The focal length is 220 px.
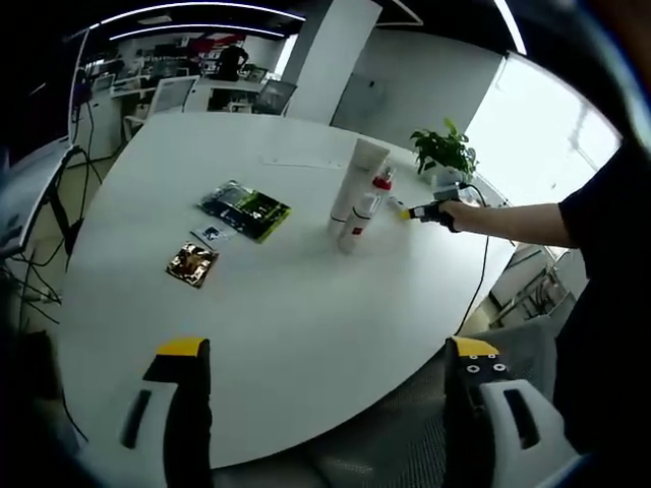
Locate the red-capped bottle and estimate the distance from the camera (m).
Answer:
(364, 210), 0.335 m

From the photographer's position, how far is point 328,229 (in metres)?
0.418

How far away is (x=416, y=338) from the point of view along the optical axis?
306mm

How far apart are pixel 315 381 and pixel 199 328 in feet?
0.493

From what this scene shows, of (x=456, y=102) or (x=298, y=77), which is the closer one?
(x=456, y=102)

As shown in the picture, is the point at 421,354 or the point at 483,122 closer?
the point at 421,354

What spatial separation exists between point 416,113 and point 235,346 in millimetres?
3156

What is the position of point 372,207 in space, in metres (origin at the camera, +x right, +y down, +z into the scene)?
(0.068, -0.058, 0.334)

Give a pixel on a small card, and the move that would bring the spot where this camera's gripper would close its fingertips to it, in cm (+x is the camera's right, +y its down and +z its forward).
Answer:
(211, 235), offset (-18.7, -6.5, 18.2)

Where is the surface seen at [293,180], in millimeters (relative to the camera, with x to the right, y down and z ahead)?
(-90, -159, 513)

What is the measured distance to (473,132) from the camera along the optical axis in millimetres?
1877

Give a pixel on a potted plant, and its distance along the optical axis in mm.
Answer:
[444,153], 908 mm

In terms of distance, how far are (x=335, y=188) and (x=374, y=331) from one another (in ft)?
1.274

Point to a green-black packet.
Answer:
[245, 210]

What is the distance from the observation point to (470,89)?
1.667 m

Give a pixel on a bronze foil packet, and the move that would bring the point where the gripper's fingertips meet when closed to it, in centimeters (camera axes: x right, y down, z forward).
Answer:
(190, 266), offset (-19.1, -1.9, 12.9)

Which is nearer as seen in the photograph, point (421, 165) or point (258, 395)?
point (258, 395)

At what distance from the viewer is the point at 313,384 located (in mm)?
210

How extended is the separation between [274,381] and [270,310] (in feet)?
0.307

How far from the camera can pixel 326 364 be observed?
0.234 m

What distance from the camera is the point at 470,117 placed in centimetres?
181.1

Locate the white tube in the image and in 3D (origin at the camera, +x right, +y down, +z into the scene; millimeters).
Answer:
[356,182], at (44, -103, 345)

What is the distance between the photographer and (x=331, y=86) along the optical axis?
7.946 feet
